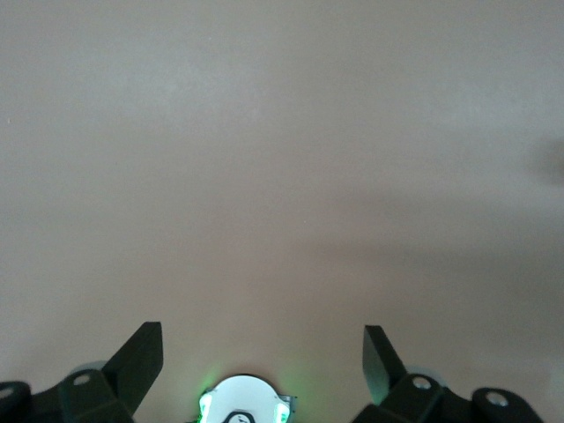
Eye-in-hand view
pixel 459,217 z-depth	62.3 cm.
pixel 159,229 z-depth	63.9 cm.
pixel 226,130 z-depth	59.5 cm.
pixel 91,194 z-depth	62.6 cm.
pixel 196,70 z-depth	57.2 cm.
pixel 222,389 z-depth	69.5 cm.
